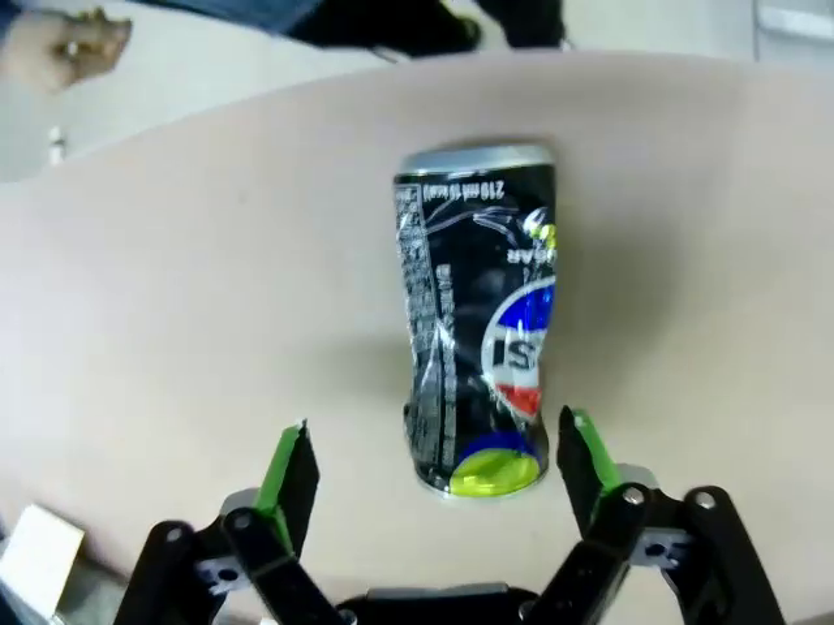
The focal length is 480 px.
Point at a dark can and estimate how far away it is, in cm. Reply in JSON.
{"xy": [476, 207], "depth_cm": 13.2}
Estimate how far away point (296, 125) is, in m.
0.184
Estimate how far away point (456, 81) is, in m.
0.162
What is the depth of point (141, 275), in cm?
23.2
